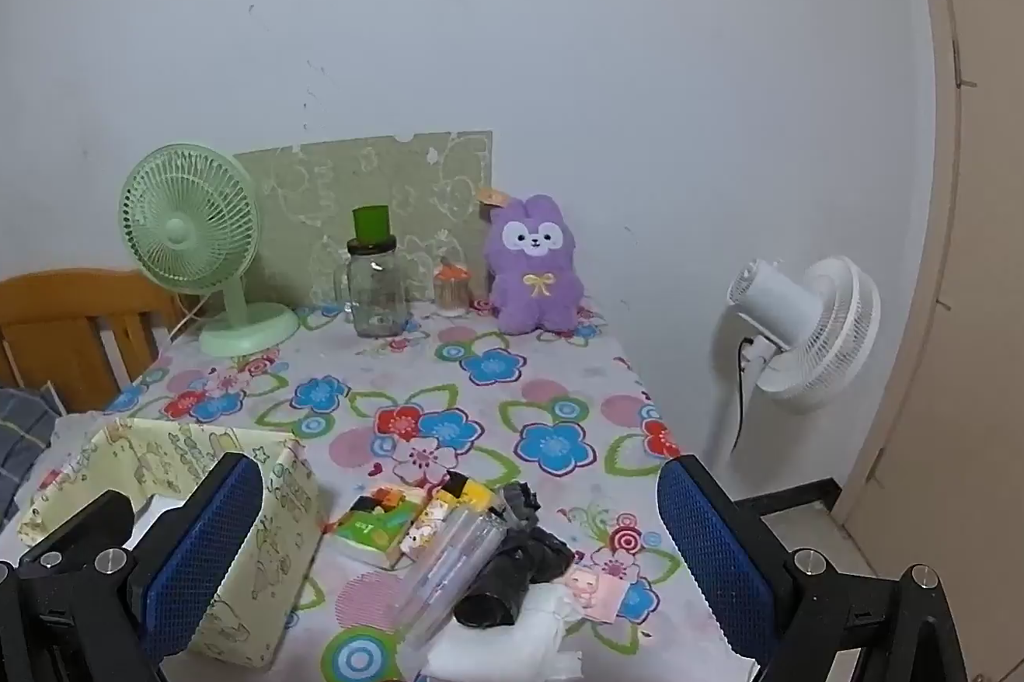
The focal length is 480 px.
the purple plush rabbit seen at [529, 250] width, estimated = 12.1 cm
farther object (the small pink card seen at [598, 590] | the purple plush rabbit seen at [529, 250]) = the purple plush rabbit
